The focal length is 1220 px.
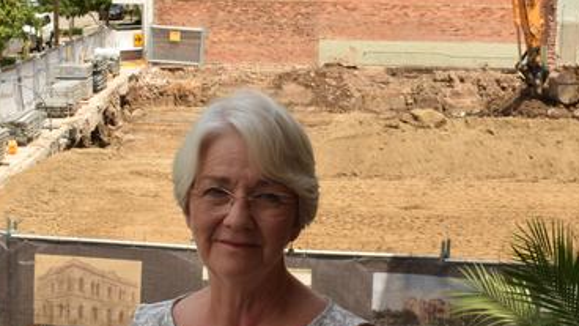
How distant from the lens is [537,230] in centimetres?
711

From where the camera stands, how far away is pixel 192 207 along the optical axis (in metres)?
2.74

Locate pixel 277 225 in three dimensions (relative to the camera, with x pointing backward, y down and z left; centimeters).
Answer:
(-265, 14, 3)

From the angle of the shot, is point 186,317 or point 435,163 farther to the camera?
point 435,163

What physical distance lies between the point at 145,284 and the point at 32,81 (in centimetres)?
2190

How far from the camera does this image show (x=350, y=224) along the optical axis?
1032 inches

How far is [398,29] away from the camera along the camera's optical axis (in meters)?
54.0

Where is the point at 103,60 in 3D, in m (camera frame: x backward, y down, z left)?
(-44.07, -3.70, 6.74)

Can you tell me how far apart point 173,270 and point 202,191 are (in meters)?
12.4

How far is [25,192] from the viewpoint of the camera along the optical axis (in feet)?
89.1

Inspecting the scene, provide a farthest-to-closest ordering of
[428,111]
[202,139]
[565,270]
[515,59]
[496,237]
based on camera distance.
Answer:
[515,59], [428,111], [496,237], [565,270], [202,139]

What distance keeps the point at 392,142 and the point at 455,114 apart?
30.8ft

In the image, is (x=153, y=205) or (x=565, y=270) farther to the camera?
(x=153, y=205)

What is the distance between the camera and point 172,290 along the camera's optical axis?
14957mm

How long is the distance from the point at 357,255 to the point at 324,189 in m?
14.9

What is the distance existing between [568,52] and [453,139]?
21.6 m

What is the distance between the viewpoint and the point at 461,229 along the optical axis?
26.0 meters

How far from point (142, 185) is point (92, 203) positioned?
2.58 meters

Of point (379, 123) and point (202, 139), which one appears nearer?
point (202, 139)

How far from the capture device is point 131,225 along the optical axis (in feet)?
83.4

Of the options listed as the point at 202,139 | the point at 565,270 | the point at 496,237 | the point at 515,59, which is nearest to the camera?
the point at 202,139

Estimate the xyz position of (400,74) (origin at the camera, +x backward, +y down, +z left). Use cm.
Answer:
(-4761, -345, -434)

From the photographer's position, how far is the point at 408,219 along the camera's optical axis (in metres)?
26.9
